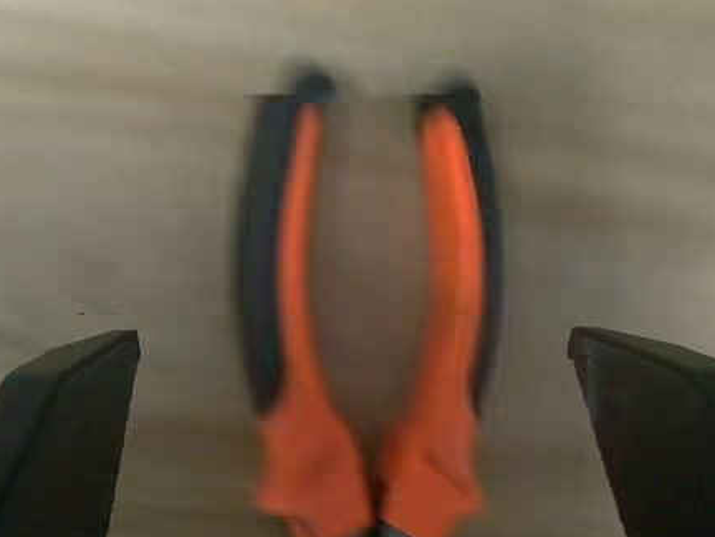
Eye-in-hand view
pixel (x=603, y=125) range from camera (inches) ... 6
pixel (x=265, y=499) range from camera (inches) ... 5
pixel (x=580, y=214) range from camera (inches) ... 6
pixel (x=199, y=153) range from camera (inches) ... 5
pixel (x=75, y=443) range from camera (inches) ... 3
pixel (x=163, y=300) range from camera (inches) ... 5
